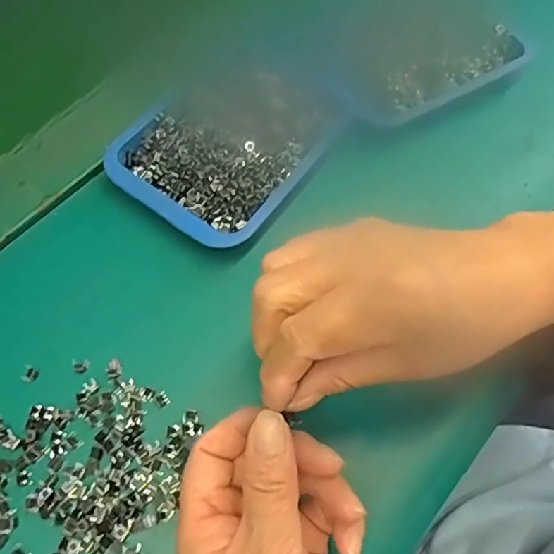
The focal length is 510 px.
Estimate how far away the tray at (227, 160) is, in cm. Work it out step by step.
Opposite edges: (155, 213), (308, 62)
Actual size ~ 14.8 cm
Size in the image = sqrt((308 - 155)**2 + (213 - 62)**2) = 215 px
Distance from the camera = focal length * actual size / size in the image = 510 * 14.8 / 215 = 35.1 cm
